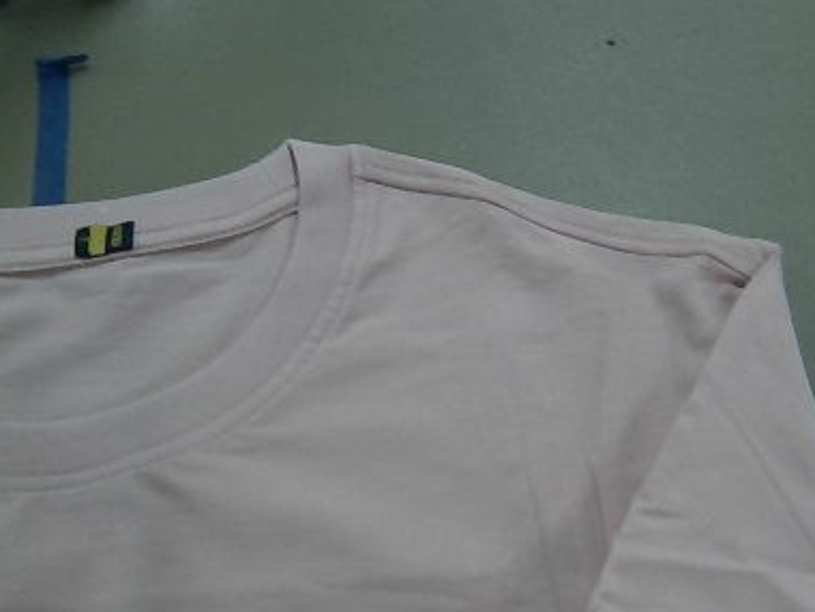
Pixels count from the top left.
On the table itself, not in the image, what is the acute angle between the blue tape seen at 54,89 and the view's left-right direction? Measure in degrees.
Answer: 88 degrees
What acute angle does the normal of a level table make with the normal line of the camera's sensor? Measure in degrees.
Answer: 33 degrees
